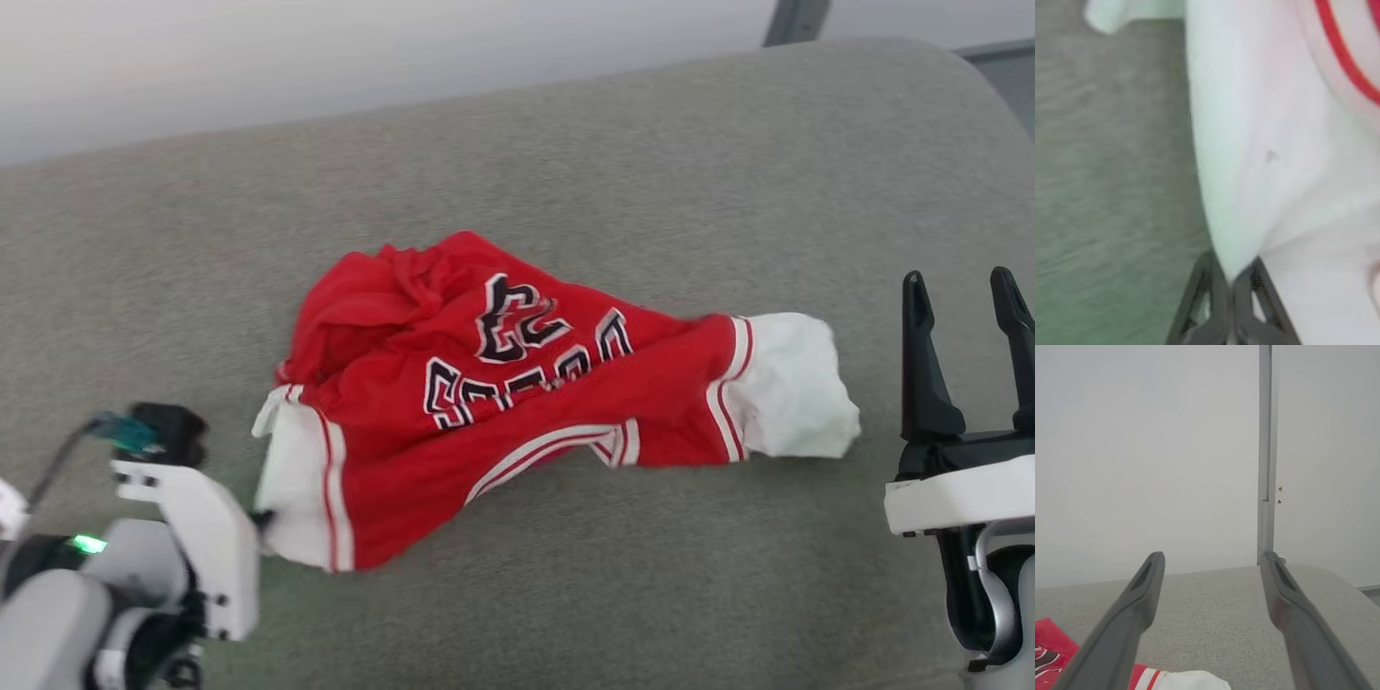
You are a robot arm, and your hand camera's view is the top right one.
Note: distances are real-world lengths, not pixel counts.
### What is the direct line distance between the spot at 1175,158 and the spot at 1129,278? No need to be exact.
29 mm

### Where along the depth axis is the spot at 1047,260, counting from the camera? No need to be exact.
100 mm

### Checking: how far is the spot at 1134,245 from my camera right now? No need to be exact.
103 mm

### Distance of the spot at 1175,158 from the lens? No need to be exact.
104 mm

